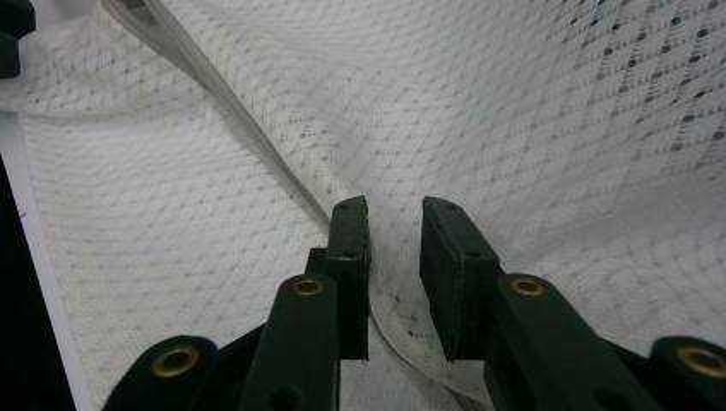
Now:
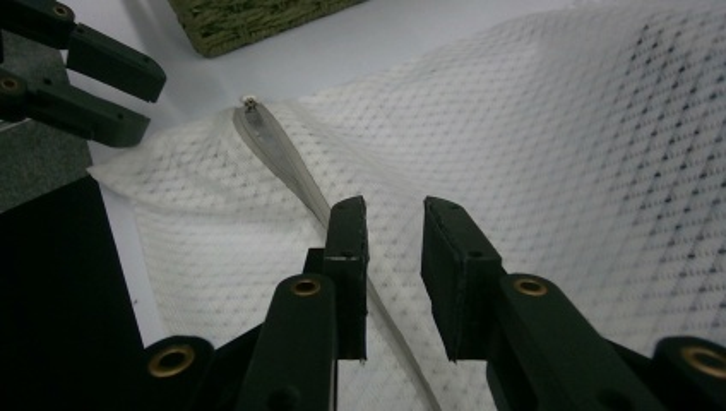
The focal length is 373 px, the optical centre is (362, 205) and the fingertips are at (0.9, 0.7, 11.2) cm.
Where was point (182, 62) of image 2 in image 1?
out of view
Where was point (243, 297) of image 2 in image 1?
[149, 199]
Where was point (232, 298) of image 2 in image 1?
[135, 202]
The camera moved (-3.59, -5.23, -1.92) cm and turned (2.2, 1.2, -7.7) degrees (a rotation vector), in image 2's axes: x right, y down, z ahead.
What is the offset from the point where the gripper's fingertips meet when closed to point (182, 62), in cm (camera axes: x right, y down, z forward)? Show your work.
In image 1: out of view, so can't triangulate
Estimated depth ≈ 24.1 cm
Right of the camera = (x - centre x) × depth / focal length = (182 - 362) × 24.1 / 373 = -11.6 cm
Down from the camera = (y - centre y) × depth / focal length = (62 - 205) × 24.1 / 373 = -9.2 cm
Offset = (right, down, depth) - fingertips = (-11.6, -9.2, 24.1) - (0.9, 0.7, 11.2) = (-12.5, -9.9, 12.9) cm
If I closed now, would that point be between the fingertips? no
